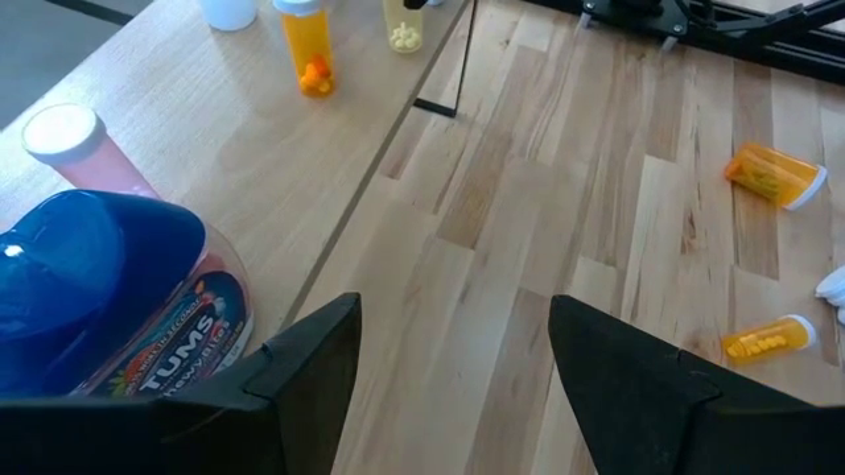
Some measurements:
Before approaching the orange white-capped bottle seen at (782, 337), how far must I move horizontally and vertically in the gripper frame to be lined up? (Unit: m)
0.271 to the right / 0.130 down
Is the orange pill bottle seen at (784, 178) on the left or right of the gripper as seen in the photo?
right
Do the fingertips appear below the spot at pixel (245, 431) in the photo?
no
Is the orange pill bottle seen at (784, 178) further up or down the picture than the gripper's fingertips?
up
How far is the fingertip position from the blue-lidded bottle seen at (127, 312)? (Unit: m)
0.088
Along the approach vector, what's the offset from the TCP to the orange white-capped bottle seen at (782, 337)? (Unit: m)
0.193
